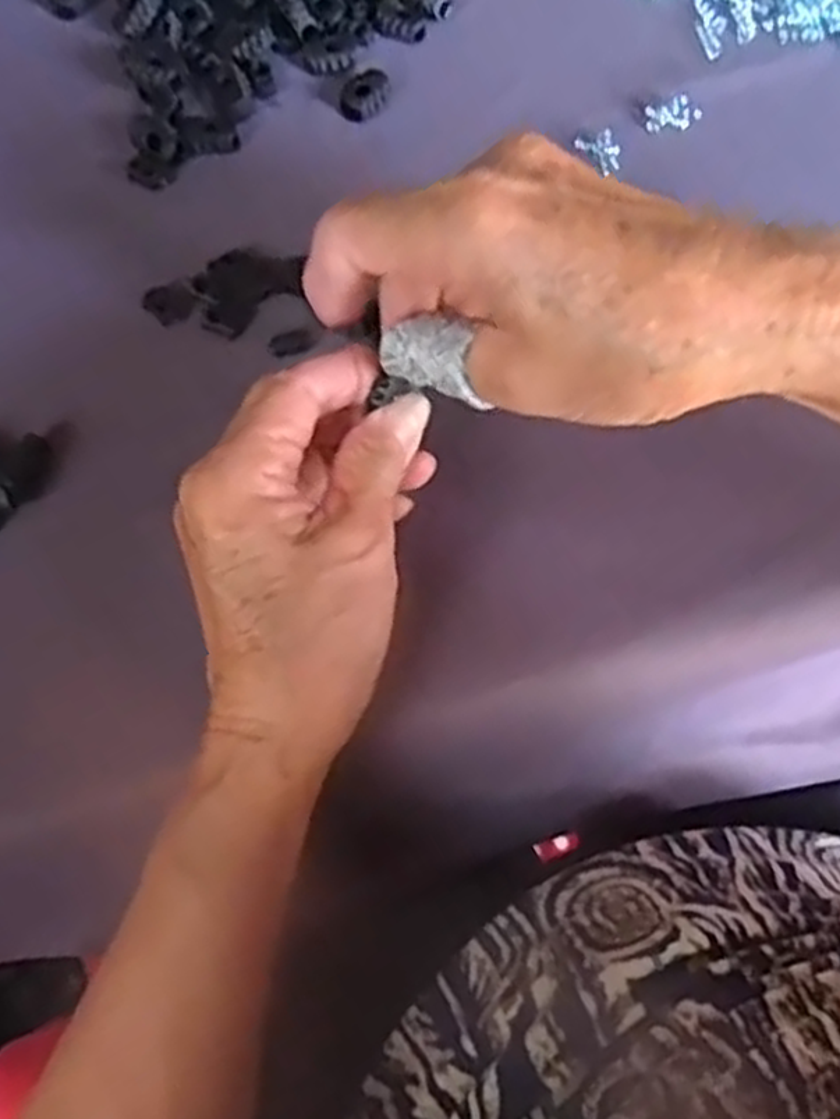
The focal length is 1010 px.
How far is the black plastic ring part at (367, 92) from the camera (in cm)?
41.4
